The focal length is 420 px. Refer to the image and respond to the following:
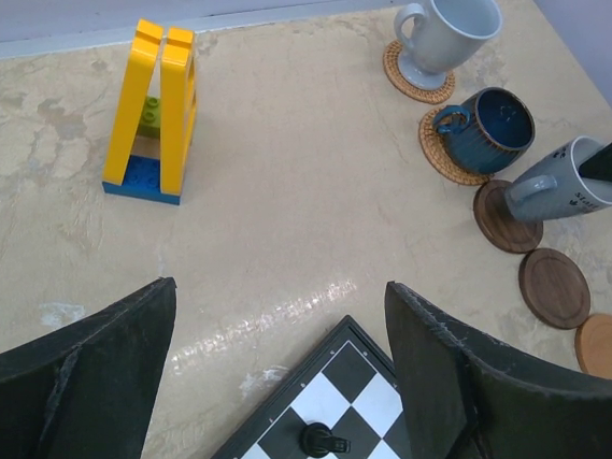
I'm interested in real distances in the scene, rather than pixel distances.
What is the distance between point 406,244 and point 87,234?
0.295 m

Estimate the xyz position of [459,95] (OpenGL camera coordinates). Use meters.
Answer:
(0.197, 0.172, -0.532)

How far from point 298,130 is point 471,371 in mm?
388

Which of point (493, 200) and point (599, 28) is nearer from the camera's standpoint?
point (493, 200)

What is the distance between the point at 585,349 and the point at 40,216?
21.14 inches

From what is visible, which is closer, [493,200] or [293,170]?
[293,170]

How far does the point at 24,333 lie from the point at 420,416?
311 millimetres

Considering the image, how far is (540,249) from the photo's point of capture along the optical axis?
18.47 inches

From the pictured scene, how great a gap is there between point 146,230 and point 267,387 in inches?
6.54

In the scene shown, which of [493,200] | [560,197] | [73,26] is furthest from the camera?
[493,200]

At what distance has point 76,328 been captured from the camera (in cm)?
9.8

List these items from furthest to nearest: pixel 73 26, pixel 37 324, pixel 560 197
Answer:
pixel 73 26, pixel 560 197, pixel 37 324

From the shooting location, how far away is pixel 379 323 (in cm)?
38.9

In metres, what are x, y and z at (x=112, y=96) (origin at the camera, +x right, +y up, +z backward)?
(-0.185, 0.127, -0.394)

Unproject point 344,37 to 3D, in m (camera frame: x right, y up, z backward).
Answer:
(0.048, 0.238, -0.512)

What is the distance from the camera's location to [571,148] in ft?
1.218

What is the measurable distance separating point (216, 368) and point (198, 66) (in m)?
0.302

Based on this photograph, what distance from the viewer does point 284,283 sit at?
0.377 m

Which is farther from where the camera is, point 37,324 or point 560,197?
point 560,197

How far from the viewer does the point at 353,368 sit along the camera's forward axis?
0.347 m

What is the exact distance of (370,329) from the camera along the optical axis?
1.261 feet

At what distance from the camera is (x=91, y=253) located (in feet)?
1.112

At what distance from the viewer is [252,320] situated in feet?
1.171
